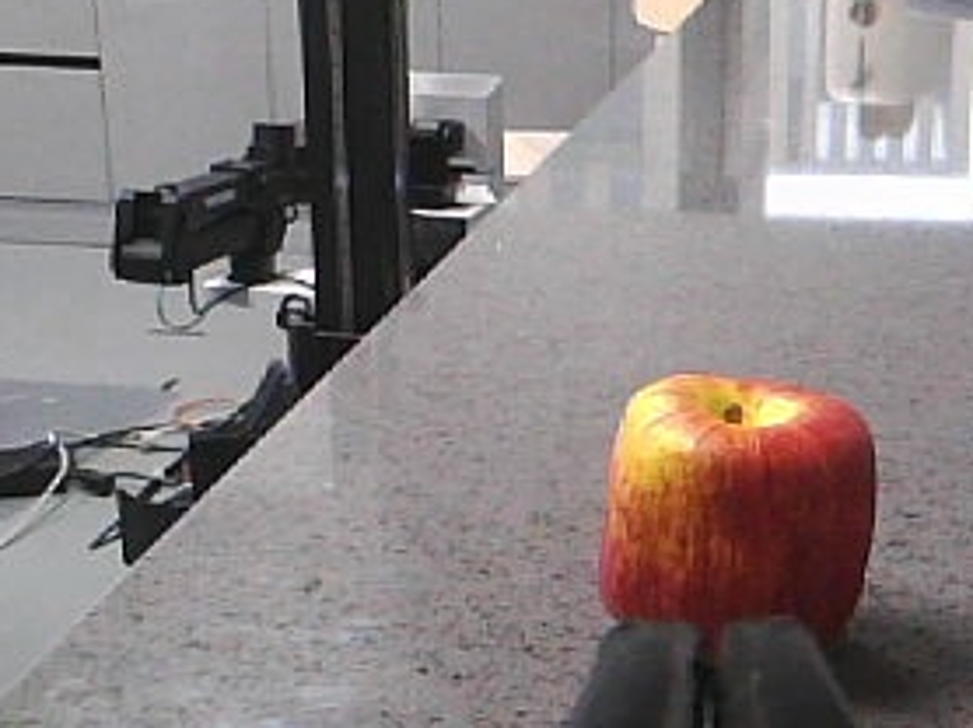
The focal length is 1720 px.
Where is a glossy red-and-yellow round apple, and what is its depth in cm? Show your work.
Position in the image: (736, 509)
Opposite edges: (605, 501), (874, 527)
Size in the image = √((874 - 605)² + (527 - 501)²) = 270 px
Physical size ≈ 6.3 cm
Distance from the camera = focal length × physical size / size in the image = 1720 × 6.3 / 270 = 40.1 cm
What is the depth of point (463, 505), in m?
0.519
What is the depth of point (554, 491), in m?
0.532
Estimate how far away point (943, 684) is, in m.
0.414
